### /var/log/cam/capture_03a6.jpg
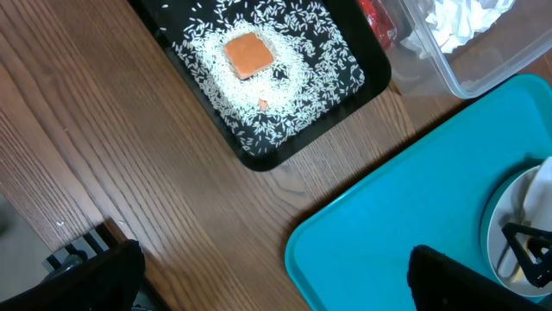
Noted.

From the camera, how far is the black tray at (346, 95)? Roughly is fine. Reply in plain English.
Estimated at 0.33 metres.
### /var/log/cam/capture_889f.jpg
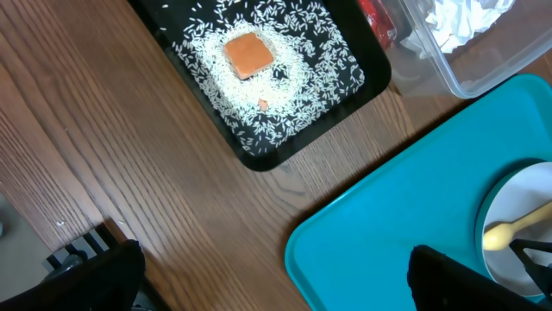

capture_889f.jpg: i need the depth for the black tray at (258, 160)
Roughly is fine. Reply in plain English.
Somewhere near 0.32 metres.
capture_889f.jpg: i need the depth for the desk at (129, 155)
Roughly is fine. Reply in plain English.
Its depth is about 0.30 metres.
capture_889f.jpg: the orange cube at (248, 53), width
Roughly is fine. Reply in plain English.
0.04 metres
